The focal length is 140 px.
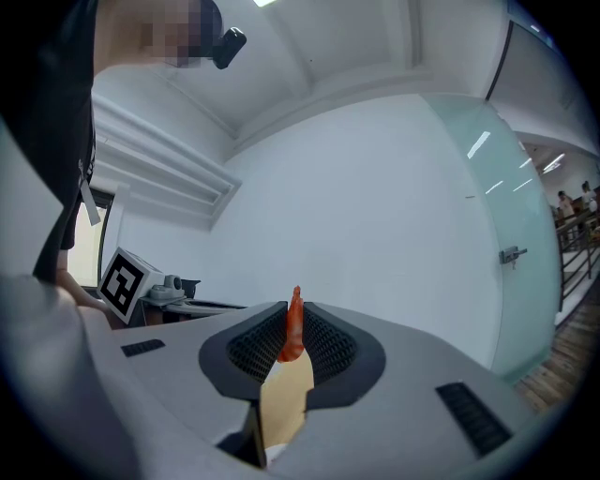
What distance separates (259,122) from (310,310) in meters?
2.44

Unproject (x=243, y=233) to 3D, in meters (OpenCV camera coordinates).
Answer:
(-0.517, -0.032, 1.243)

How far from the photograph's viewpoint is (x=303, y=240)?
0.98m

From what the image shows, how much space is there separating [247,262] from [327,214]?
767 mm

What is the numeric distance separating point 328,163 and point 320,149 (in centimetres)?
17.6

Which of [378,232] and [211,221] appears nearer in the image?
[378,232]

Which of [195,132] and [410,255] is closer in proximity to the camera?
[410,255]

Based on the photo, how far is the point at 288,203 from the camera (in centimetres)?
108.2

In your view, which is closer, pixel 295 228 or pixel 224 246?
pixel 295 228

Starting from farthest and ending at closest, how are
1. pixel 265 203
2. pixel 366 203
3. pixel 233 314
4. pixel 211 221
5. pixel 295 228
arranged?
pixel 211 221 > pixel 265 203 > pixel 295 228 > pixel 366 203 > pixel 233 314

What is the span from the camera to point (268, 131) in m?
1.59

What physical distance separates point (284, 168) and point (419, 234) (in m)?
1.12

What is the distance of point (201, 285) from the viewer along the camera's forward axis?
1350 mm

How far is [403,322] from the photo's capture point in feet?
2.04

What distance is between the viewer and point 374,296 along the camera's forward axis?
2.364ft

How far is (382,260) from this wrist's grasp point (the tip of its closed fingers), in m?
0.80

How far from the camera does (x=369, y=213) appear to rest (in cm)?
81.2

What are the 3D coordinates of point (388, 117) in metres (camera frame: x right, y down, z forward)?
(0.719, -0.971, 0.826)

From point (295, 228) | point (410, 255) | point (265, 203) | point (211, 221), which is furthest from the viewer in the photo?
point (211, 221)

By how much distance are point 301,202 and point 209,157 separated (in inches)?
58.79

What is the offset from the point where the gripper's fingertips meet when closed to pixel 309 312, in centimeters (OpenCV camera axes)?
(1.4, 0.0, -1.4)

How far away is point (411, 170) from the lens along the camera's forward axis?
727 mm

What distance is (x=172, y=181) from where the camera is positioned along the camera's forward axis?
3.699 feet

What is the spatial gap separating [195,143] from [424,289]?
256.4 cm

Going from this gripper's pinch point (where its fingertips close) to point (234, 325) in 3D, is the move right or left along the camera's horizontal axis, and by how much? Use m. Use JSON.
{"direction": "left", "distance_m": 0.031}

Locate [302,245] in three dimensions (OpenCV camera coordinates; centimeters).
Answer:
(1.8, 5.4, 97.2)

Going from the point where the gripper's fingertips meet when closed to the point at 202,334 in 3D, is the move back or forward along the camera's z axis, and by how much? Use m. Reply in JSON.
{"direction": "back", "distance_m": 0.046}
